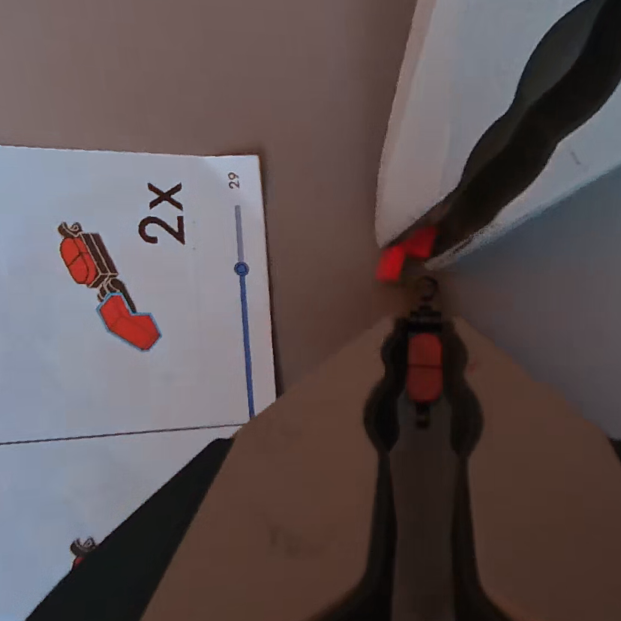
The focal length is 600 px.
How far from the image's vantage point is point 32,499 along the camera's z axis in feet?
0.44

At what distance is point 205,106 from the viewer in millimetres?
157

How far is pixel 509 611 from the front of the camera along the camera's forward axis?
62 mm

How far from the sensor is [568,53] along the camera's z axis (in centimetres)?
15.1

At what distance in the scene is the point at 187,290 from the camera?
0.15 meters

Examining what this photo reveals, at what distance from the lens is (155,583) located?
0.07 m

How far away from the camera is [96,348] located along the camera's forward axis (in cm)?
14.3

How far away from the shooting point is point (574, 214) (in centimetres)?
16.6

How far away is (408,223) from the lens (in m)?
0.14
